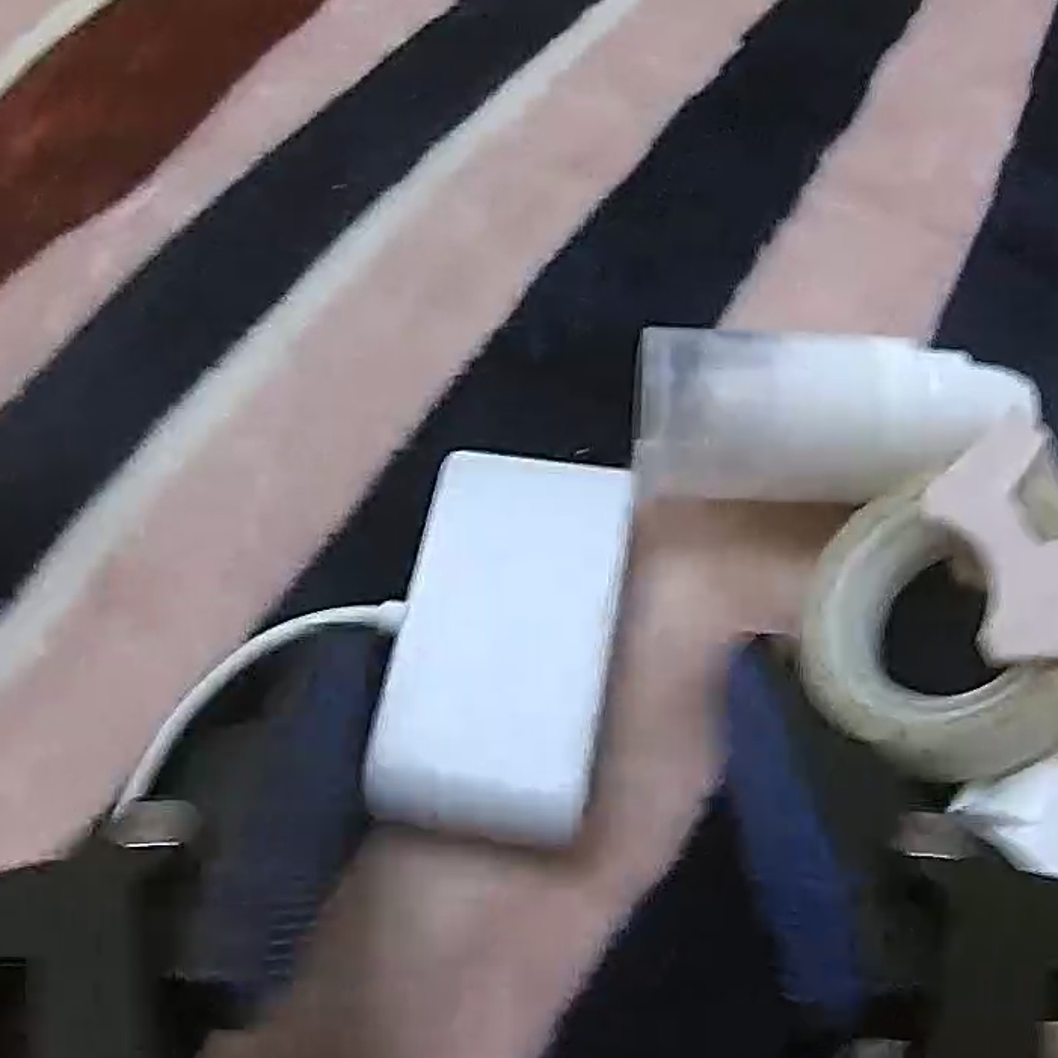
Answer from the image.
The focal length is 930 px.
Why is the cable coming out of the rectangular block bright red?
The cable coming out of the block is actually white, not red.

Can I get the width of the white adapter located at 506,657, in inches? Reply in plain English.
A gripper closing on the white adapter located at 506,657 needs an opening of about 1.1 inches.

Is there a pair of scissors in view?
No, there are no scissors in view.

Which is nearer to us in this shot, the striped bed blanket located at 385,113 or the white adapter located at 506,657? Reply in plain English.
Of the white adapter located at 506,657 and the striped bed blanket located at 385,113, the one nearer the lens is the white adapter.

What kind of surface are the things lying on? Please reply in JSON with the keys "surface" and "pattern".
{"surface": "fabric", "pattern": "stripes"}

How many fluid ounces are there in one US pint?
16 US fluid ounces

